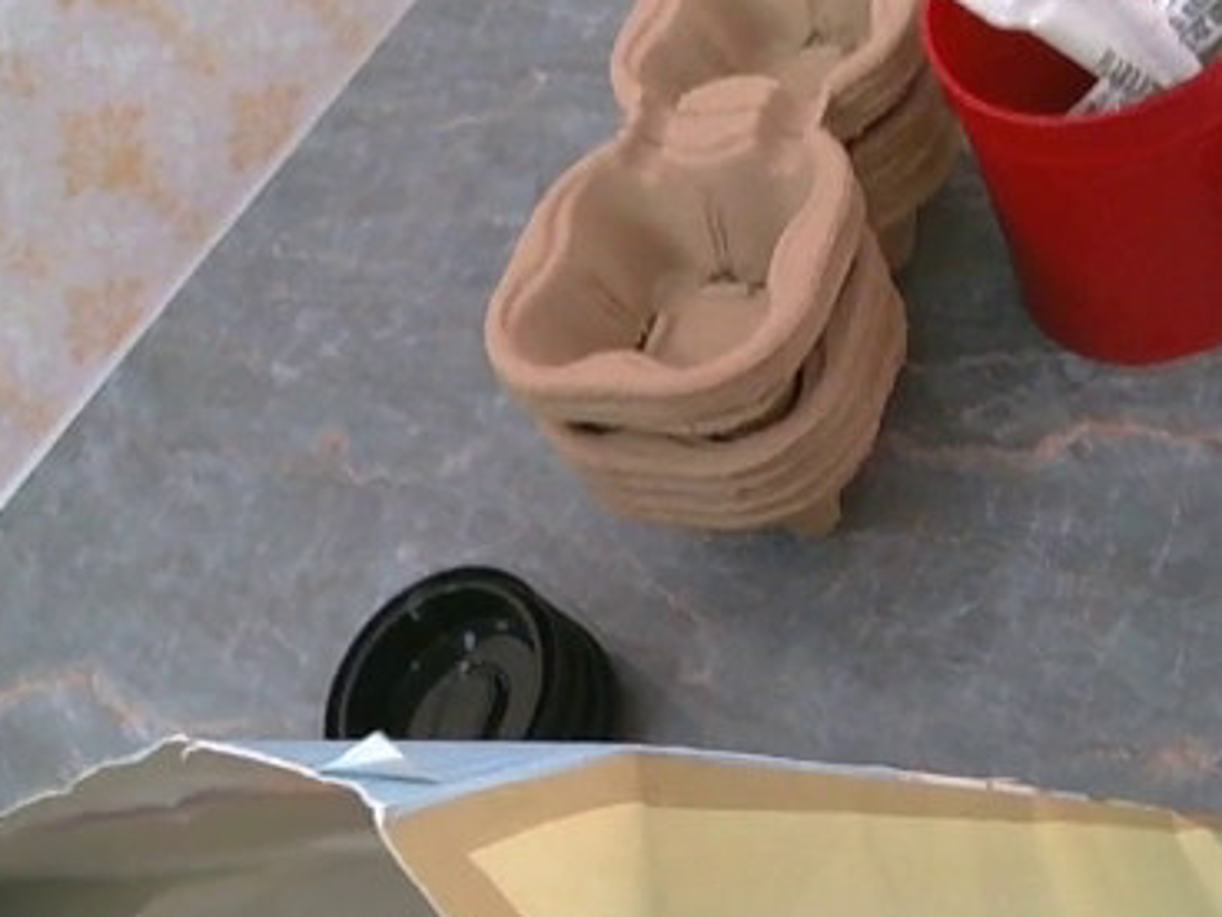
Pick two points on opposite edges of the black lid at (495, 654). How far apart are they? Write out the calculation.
Real span ≈ 8.9 cm
Opposite edges: (347, 654), (606, 654)
Span in the image = 606 − 347 = 259 px
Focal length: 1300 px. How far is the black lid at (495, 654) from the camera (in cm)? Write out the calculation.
Depth = focal length × real span / span in the image = 1300 × 8.9 / 259 = 44.7 cm
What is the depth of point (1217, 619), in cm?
37.8
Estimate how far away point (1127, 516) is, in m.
0.40
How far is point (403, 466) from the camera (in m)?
0.55
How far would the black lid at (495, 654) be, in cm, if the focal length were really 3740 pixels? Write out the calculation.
Depth = focal length × real span / span in the image = 3740 × 8.9 / 259 = 128.5 cm
